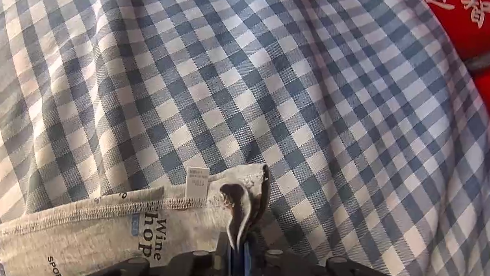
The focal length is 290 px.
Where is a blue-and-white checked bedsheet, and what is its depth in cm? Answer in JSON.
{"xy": [194, 54], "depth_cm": 23.6}
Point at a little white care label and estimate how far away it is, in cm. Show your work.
Location: (196, 183)
Endpoints: (196, 200), (198, 166)
Size in pixels = sqrt((198 - 196)^2 + (200 - 166)^2) = 34 px
Actual size: about 2.5 cm
Depth = focal length * actual size / size in pixels = 290 * 2.5 / 34 = 21.3 cm
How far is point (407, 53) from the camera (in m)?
0.276
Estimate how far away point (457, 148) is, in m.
0.276
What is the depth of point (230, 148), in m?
0.227
